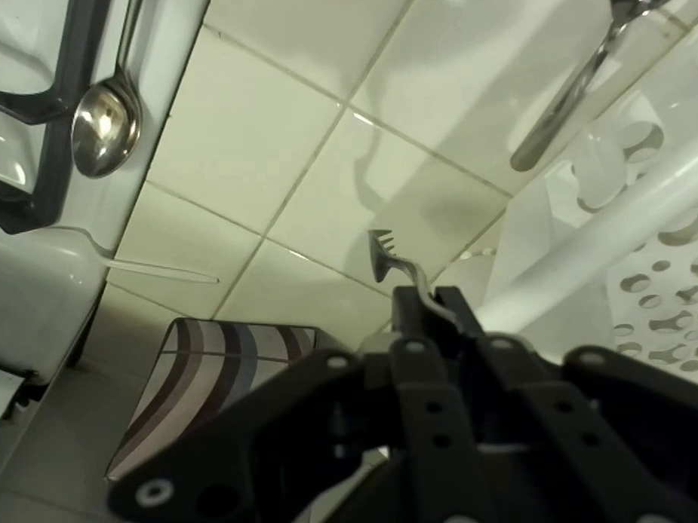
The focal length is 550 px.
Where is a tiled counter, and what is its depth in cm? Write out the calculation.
Location: (244, 130)
Endpoints: (184, 74), (510, 196)
Size in the image = √((510 − 184)² + (196 − 74)²) = 348 px
Real size ≈ 19.1 cm
Depth = focal length × real size ÷ size in the image = 550 × 19.1 ÷ 348 = 30.2 cm
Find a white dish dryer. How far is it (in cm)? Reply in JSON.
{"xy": [644, 198], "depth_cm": 17.4}
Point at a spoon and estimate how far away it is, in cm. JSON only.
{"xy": [105, 126], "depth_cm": 30.8}
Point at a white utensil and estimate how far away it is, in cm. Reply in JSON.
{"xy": [165, 272], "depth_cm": 39.1}
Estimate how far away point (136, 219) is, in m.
0.37
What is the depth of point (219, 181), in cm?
33.5
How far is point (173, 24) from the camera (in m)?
0.28
